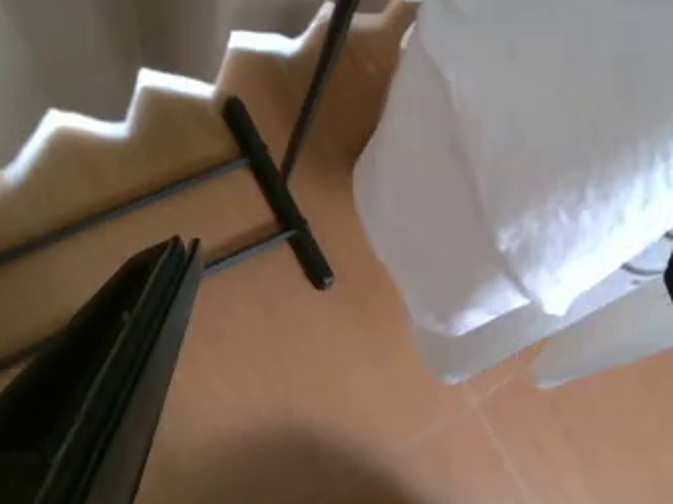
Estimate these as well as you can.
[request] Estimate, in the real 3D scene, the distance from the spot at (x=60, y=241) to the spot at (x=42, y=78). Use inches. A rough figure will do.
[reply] 11 in.
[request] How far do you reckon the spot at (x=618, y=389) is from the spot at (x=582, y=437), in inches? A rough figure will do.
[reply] 5 in.
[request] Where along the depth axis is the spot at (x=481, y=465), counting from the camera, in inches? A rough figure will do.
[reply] 47 in.
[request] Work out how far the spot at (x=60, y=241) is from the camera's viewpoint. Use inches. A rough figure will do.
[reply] 46 in.
